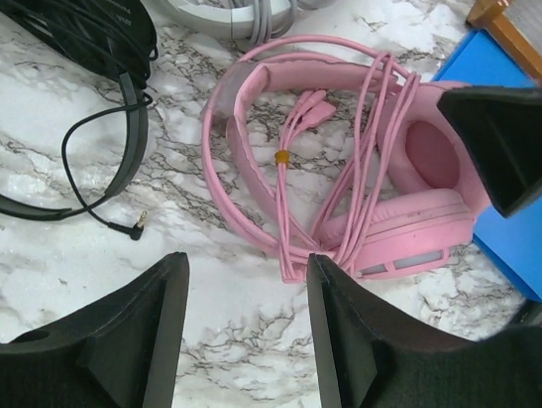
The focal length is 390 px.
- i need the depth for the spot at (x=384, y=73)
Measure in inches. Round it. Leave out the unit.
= 11
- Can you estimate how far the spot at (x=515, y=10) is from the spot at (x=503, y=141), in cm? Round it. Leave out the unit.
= 30
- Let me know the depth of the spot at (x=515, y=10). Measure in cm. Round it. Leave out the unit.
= 40
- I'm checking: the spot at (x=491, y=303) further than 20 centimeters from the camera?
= Yes.
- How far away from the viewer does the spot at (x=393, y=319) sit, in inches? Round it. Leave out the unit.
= 3
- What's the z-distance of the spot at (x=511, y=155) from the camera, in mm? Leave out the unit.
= 197
